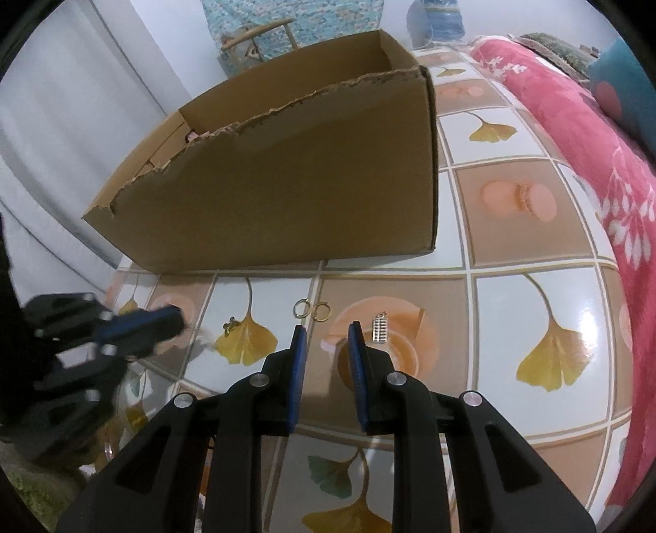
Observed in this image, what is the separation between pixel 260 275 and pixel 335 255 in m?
0.062

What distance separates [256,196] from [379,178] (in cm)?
6.3

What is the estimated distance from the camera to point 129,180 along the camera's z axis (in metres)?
0.212

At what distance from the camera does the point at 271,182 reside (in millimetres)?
116

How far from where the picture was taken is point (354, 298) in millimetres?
154

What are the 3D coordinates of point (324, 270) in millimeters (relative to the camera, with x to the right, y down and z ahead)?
(0, 0, 173)

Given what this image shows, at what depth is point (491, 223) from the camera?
140 mm

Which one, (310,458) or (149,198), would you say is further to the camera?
(149,198)

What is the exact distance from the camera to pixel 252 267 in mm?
196

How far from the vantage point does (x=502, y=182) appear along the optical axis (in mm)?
148

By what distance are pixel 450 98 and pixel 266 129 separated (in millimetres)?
274

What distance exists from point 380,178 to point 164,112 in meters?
1.860

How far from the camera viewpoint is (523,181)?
13.8cm

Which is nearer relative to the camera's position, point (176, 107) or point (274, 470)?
point (274, 470)

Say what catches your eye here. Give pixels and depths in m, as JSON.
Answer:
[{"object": "cardboard box", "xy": [286, 184], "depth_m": 0.116}]

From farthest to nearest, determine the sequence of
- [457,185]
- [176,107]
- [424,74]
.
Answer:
1. [176,107]
2. [457,185]
3. [424,74]

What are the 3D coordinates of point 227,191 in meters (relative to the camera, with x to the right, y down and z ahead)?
(-0.052, -0.043, 0.123)

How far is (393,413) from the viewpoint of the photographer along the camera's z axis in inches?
2.62
